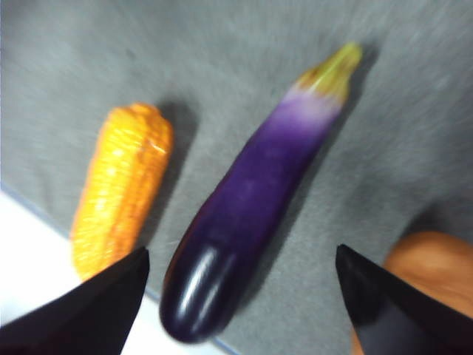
width (the eggplant at pixel <255, 199>)	4 cm
the eggplant at pixel <255, 199> depth estimate	18 cm
the eggplant at pixel <255, 199> real-world length	17 cm
